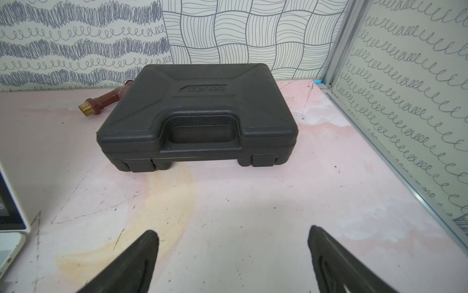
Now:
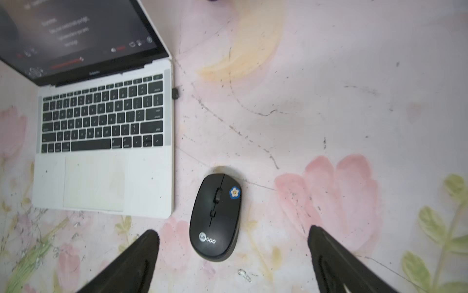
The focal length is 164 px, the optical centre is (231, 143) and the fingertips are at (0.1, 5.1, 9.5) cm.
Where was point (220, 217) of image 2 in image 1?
out of view
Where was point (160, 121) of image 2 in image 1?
out of view
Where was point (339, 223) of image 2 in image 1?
out of view
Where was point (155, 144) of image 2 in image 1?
out of view
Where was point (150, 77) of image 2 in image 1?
out of view
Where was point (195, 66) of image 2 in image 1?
[60, 249]
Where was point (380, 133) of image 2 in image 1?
out of view
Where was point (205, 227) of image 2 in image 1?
out of view
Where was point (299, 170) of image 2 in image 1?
out of view
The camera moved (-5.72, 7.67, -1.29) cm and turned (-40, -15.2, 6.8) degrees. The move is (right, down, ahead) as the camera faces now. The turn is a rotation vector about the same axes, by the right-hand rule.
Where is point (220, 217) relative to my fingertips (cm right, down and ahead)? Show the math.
Same point in image 1: out of view, so can't triangulate
Depth by eye ≈ 18.9 cm
Right of the camera ≈ -1.3 cm
Down from the camera ≈ 8.0 cm
Offset = (right, down, depth) - fingertips = (-1.3, 8.0, 18.9) - (0.1, 5.1, 9.5) = (-1.4, 2.9, 9.4) cm
Between the fingers? no
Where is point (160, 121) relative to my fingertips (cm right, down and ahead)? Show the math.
Same point in image 1: out of view, so can't triangulate
Depth by eye ≈ 23.8 cm
Right of the camera ≈ -10.3 cm
Down from the camera ≈ -2.9 cm
Offset = (right, down, depth) - fingertips = (-10.3, -2.9, 23.8) - (0.1, 5.1, 9.5) = (-10.4, -8.0, 14.3) cm
Between the fingers? no
